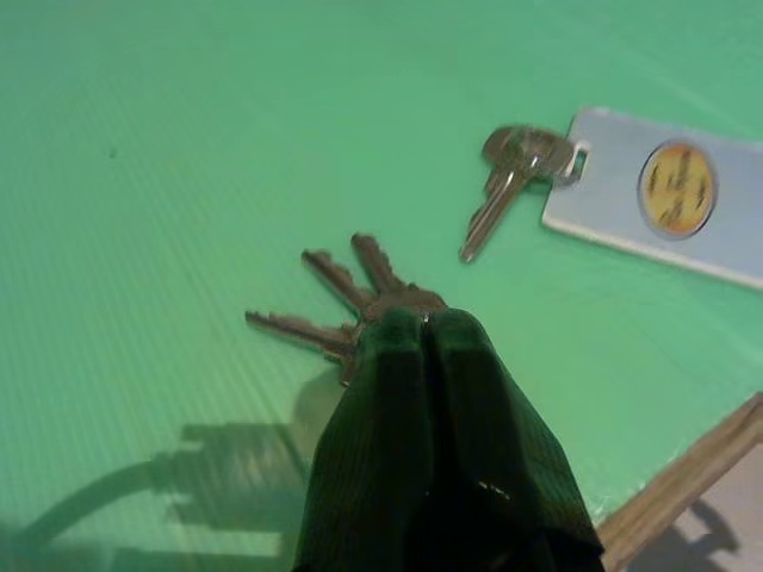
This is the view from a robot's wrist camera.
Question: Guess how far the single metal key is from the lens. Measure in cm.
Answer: roughly 15.4 centimeters

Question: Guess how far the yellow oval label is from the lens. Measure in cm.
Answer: roughly 14.9 centimeters

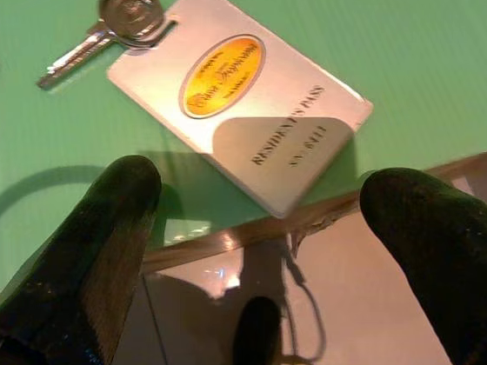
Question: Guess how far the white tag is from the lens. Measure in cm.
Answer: roughly 12.7 centimeters

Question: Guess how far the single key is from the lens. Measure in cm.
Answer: roughly 13.2 centimeters

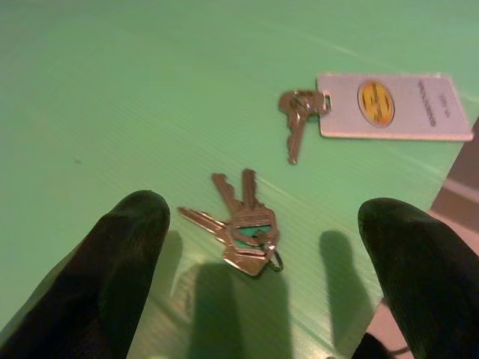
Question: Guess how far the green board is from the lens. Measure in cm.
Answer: roughly 22.7 centimeters

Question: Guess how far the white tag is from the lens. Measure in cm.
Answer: roughly 19.2 centimeters

